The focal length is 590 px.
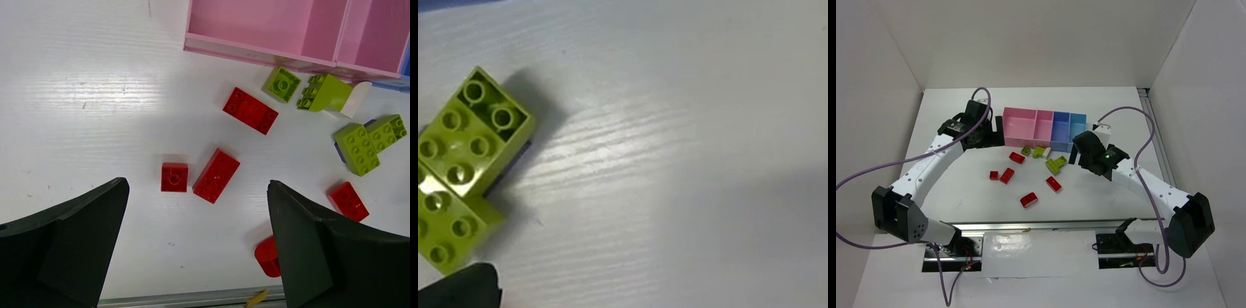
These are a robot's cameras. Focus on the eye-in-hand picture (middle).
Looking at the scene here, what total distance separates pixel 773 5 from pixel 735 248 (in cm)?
10.8

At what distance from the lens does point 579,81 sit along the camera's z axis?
0.28 metres

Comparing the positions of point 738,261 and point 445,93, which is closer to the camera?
point 738,261

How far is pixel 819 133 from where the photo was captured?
0.25m

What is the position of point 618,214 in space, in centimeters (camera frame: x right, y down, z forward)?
(-0.2, 2.8, 27.3)

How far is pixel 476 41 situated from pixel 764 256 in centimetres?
16.5

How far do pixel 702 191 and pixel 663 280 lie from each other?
0.04m

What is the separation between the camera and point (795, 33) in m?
0.25

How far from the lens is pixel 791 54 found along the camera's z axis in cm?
25.5

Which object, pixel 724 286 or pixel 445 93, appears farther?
pixel 445 93

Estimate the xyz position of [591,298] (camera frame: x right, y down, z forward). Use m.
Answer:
(-0.015, 0.068, 0.278)

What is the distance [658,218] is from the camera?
0.884ft

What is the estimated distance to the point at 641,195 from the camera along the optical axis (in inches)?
10.66

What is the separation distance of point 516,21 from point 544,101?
0.04m

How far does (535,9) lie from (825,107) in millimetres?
137

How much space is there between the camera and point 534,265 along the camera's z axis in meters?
0.28

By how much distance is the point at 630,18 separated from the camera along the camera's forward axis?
26.9cm

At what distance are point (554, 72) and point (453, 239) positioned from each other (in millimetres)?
86

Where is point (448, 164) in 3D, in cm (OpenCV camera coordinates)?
(-7.3, 0.5, 25.8)

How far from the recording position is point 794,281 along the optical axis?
25.8 cm
